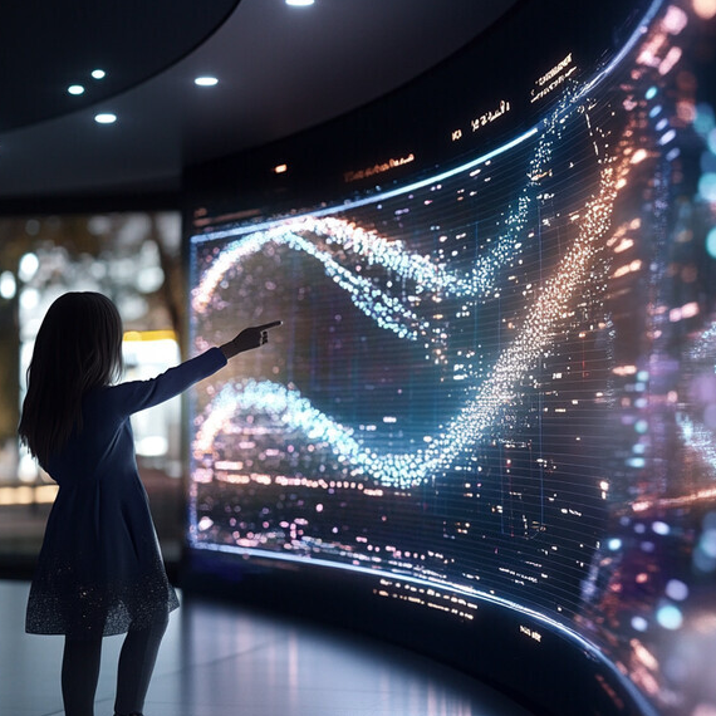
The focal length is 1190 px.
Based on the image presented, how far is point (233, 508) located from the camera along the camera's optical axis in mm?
6866

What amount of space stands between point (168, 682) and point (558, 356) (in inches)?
81.7

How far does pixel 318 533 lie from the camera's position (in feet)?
19.9

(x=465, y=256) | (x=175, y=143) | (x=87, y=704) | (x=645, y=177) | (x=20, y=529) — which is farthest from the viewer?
(x=20, y=529)

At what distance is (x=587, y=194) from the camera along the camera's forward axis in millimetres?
3406

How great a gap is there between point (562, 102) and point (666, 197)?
51.2 inches

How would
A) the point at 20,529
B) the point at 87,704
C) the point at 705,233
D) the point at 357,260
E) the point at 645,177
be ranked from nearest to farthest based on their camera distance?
the point at 705,233, the point at 645,177, the point at 87,704, the point at 357,260, the point at 20,529

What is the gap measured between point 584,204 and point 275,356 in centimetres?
323

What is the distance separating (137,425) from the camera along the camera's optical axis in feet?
26.8

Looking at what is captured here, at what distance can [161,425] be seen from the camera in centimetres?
802

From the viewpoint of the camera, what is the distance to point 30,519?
8.66 meters

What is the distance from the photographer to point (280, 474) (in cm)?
638

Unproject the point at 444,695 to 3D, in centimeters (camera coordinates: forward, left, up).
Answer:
(432, -31, -123)

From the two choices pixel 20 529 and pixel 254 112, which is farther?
pixel 20 529

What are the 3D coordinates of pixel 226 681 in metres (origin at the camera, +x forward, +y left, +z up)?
(4.65, 0.51, -1.27)

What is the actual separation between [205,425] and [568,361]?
151 inches

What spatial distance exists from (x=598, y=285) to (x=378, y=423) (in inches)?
92.3

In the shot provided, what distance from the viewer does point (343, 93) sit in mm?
5788

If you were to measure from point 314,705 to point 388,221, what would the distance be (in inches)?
88.8

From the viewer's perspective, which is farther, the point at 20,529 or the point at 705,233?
the point at 20,529

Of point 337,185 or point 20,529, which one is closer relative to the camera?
point 337,185

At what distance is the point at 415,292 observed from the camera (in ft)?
16.9

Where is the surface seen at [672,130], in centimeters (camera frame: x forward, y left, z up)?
(247, -65, 47)
